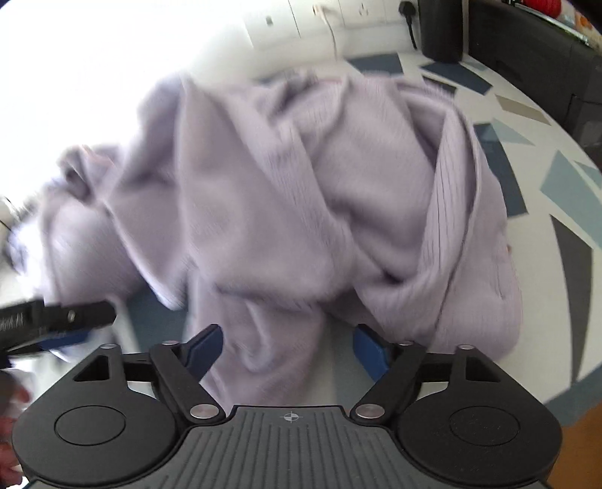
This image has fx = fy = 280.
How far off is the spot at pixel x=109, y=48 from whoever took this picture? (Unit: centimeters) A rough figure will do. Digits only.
38
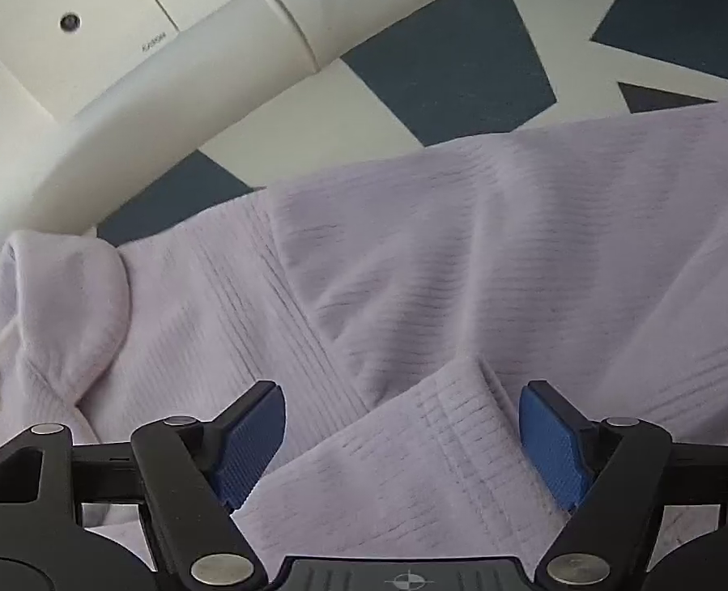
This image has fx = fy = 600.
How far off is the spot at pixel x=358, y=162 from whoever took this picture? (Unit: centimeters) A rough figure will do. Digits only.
26
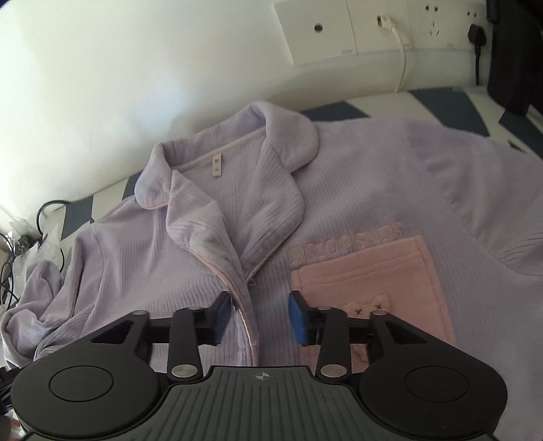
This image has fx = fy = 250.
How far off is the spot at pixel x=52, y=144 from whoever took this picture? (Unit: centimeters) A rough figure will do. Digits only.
30
